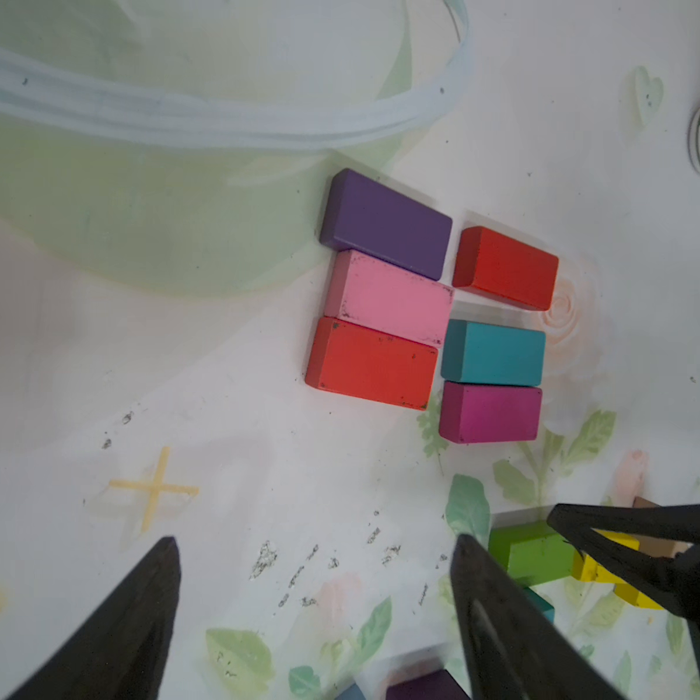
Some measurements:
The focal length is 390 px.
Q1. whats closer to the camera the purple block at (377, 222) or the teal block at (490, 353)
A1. purple block

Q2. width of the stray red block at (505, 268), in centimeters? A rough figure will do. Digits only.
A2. 3

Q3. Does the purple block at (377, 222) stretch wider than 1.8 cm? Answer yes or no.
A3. yes

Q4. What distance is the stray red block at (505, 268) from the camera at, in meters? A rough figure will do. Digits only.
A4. 0.21

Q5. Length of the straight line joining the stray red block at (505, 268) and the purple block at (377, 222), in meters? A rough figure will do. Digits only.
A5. 0.08

